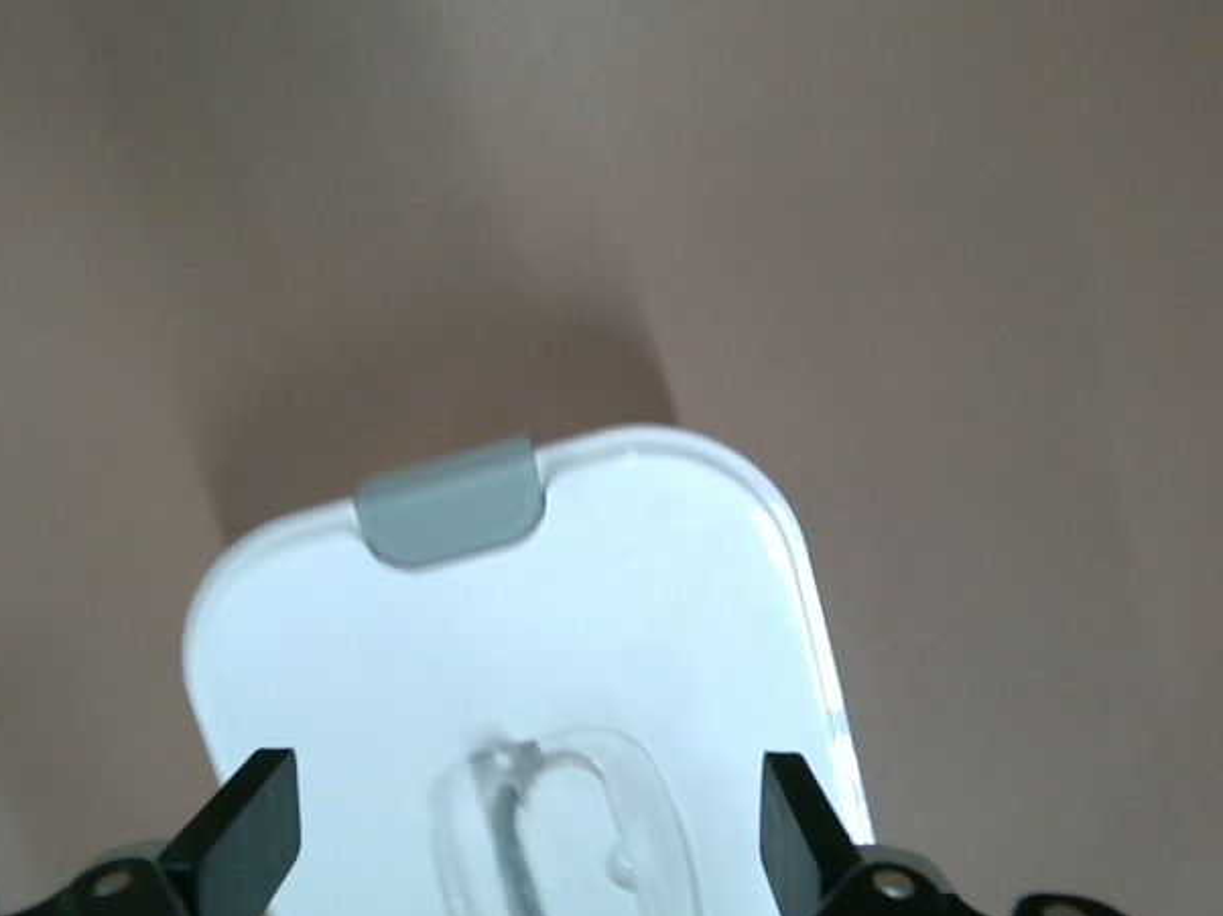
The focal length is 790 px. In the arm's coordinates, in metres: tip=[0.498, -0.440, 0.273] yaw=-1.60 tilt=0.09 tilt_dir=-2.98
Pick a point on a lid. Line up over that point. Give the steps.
Lid: pixel (529, 661)
Going straight down, the gripper lands at: (545, 610)
Offset right in the image: about -0.006 m
Offset up in the image: about -0.020 m
Image right, in the arm's axes = (cos(yaw), sin(yaw)) = (cos(-1.60), sin(-1.60)) = (-0.029, -1.000)
Image up, in the arm's axes = (-sin(yaw), cos(yaw)) = (1.000, -0.029)
Move = offset right * image right + offset up * image up = -0.006 * (-0.029, -1.000) + (-0.020) * (1.000, -0.029) = (-0.020, 0.007) m
Target = tip + move = (0.498, -0.440) + (-0.020, 0.007) = (0.478, -0.433) m
Distance to move = sqrt((-0.020)^2 + 0.007^2) = 0.021 m
Lined up before moving (within 0.02 m)? 0.021 >= 0.02, so no
